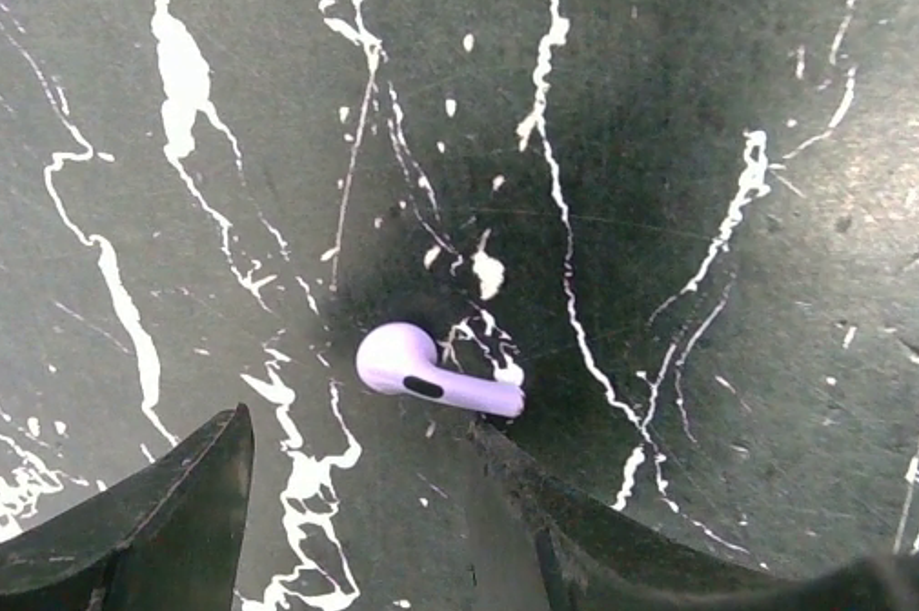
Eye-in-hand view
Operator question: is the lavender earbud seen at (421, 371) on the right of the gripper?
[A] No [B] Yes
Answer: B
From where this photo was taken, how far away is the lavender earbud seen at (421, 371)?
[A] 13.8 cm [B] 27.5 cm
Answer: A
